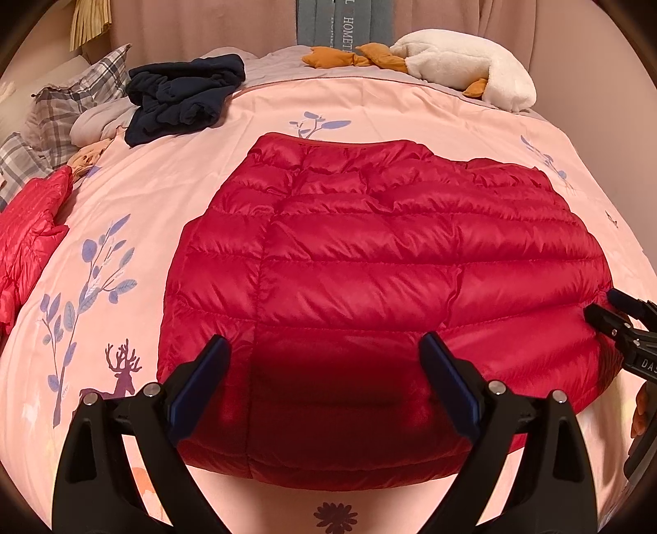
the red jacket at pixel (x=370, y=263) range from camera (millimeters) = 121
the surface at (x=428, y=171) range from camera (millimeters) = 156
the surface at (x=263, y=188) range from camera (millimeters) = 183
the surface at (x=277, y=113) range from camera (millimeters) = 464
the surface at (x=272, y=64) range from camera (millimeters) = 663
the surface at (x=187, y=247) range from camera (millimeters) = 143
